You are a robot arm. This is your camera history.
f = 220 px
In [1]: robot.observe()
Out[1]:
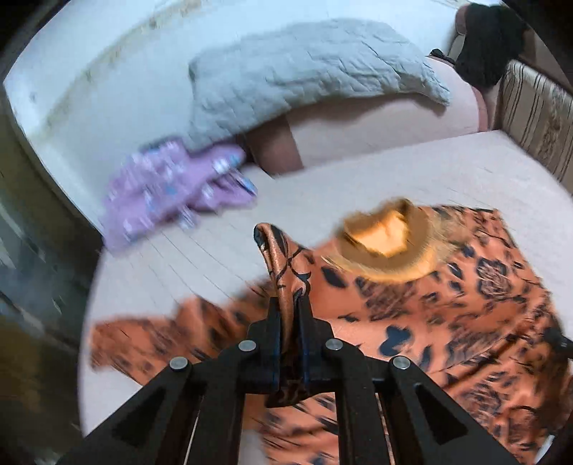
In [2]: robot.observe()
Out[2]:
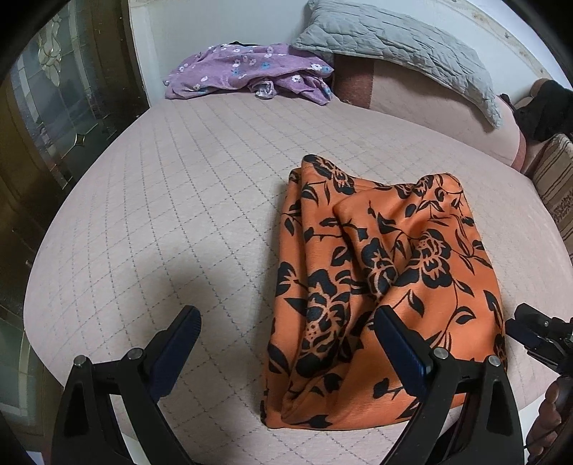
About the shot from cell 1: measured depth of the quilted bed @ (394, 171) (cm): 40.8
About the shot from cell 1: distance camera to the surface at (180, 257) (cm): 39.9
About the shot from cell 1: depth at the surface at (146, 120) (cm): 61.8
